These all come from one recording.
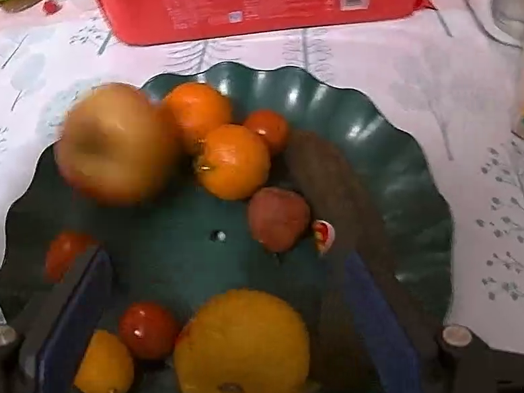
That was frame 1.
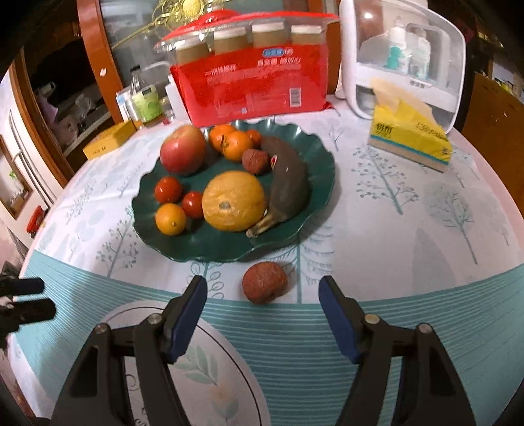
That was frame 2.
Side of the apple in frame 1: left.
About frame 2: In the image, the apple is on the left.
